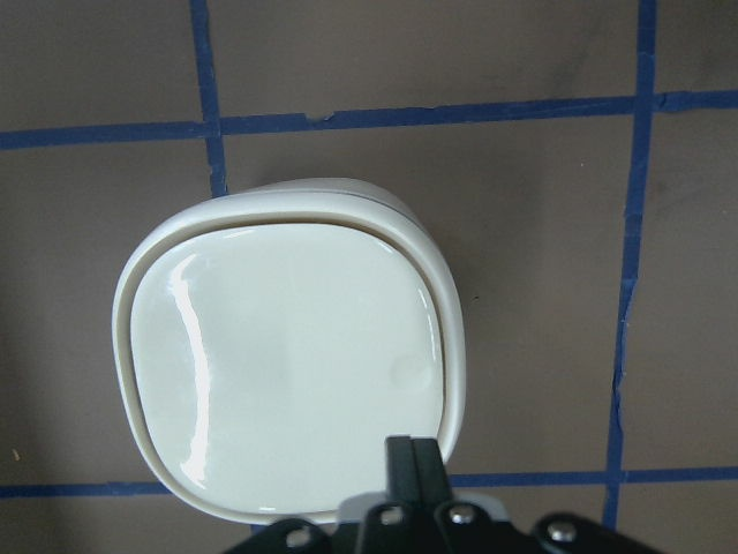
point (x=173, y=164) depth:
310 mm.
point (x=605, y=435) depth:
350 mm.
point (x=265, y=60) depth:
294 mm.
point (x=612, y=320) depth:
330 mm.
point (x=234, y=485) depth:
212 mm.
